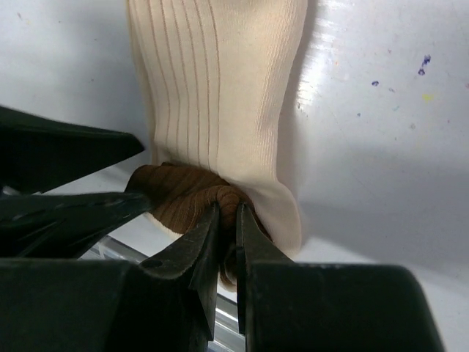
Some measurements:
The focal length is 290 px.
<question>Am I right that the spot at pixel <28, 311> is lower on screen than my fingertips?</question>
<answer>Yes.</answer>
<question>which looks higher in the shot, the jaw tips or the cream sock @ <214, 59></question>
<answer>In the shot, the cream sock @ <214, 59> appears higher than the jaw tips.</answer>
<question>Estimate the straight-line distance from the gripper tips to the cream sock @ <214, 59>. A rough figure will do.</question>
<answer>About 7 centimeters from the cream sock @ <214, 59>.</answer>
